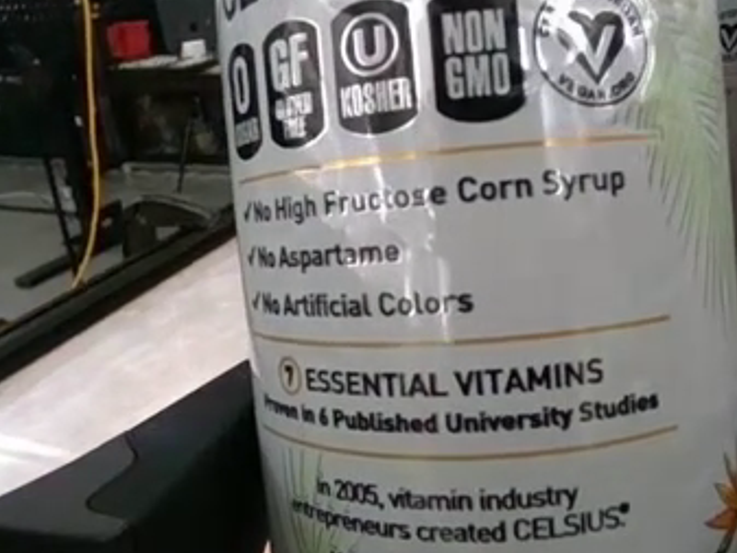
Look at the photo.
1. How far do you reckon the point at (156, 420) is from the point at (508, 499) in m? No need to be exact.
They're about 0.04m apart.
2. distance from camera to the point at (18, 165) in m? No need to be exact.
Depth: 3.70m.
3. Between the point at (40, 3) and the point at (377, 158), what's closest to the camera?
the point at (377, 158)
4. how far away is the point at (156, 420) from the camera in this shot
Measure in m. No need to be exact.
Depth: 0.08m.
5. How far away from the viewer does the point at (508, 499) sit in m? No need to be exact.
Somewhere near 0.06m.
